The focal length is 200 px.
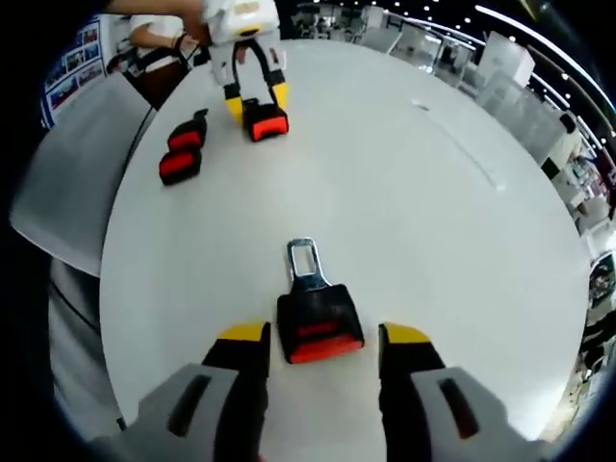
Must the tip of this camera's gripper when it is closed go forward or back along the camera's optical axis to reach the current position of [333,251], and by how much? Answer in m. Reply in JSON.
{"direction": "forward", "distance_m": 0.040}

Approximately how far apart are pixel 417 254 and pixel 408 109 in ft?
1.124

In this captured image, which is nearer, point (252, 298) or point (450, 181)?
point (252, 298)

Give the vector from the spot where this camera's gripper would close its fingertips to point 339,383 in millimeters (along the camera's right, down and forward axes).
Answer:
(13, 41, -10)

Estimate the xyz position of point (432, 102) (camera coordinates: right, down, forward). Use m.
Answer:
(0.319, -0.363, 0.394)

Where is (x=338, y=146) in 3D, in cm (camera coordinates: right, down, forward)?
(2.9, -11.2, 23.6)

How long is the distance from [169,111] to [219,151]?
0.296m

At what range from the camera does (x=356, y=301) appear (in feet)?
0.481

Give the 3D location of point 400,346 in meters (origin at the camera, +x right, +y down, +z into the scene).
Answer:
(0.039, 0.050, 0.077)

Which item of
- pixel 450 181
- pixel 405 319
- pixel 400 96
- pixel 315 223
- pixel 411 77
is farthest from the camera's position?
pixel 411 77

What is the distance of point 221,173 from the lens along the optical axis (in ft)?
0.673

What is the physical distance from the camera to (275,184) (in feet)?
0.652

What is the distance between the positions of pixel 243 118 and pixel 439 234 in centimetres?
27.8

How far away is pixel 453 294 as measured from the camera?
0.150 m

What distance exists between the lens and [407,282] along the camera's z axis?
0.155m

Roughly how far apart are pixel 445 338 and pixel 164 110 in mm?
655

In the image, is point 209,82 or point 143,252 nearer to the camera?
point 143,252

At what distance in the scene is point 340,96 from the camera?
326 millimetres

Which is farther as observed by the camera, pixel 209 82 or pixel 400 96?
pixel 209 82

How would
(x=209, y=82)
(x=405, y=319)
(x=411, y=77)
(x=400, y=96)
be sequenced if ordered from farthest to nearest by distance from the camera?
(x=411, y=77), (x=209, y=82), (x=400, y=96), (x=405, y=319)

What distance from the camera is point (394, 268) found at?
161 mm

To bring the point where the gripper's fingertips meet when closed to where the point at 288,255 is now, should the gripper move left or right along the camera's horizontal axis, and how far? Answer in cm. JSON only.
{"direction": "left", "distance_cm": 2.5}

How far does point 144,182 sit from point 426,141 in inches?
16.88

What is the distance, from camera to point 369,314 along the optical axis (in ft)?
0.466

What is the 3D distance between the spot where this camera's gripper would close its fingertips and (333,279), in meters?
0.042

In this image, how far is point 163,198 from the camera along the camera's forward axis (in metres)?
0.186

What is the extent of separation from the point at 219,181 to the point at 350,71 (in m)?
0.539
